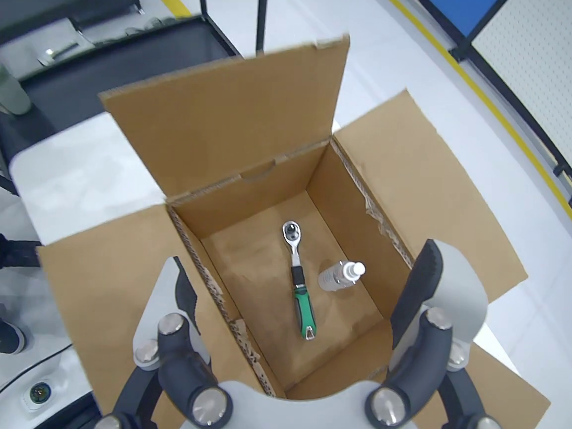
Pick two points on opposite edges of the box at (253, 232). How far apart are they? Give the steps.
Real size ≈ 47.9 cm
Endpoints: (52, 290), (465, 172)
Apparent size = sqrt((465 - 52)^2 + (290 - 172)^2) = 430 px
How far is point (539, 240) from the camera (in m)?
1.544
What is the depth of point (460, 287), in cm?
8.0
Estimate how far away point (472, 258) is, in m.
0.309
